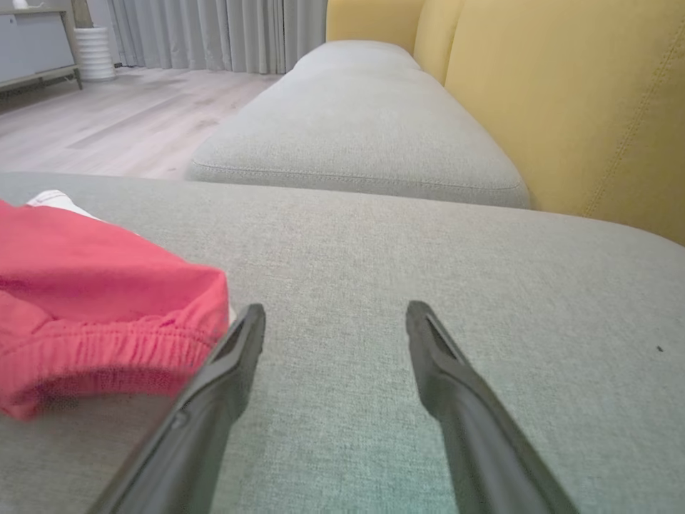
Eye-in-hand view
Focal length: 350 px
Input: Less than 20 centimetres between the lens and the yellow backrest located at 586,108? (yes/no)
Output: no
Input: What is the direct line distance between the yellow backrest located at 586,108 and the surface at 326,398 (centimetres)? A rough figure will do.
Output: ~56 centimetres
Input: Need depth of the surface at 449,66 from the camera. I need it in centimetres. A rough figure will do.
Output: ~136 centimetres
